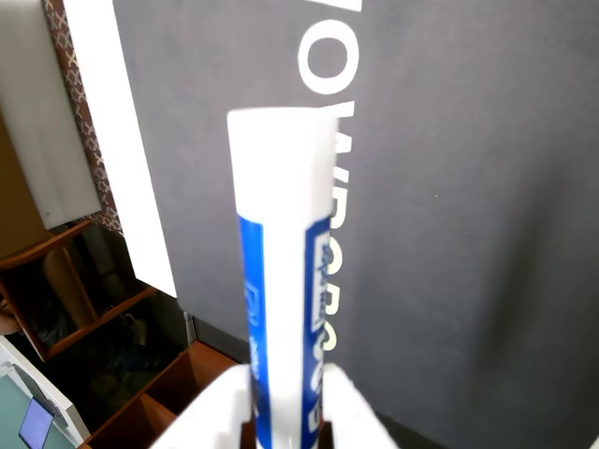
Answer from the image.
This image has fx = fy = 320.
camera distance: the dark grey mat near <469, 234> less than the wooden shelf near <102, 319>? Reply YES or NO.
YES
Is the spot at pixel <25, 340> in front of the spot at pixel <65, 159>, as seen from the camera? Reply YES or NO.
NO
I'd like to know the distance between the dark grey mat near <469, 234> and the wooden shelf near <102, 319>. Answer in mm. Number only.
1757
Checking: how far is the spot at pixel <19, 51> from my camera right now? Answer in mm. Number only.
522
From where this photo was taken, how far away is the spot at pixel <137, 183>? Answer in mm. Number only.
347
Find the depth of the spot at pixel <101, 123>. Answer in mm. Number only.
337
